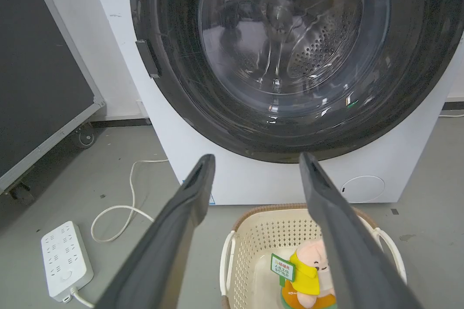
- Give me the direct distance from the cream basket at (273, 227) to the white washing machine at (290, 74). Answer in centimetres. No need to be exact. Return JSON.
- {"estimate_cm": 34}
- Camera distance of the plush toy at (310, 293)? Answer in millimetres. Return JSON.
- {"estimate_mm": 366}
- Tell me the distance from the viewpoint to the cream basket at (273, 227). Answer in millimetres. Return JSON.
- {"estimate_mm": 499}
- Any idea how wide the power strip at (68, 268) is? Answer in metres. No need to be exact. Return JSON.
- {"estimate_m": 0.11}
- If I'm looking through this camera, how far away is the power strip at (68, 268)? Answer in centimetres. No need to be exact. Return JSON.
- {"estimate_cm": 53}
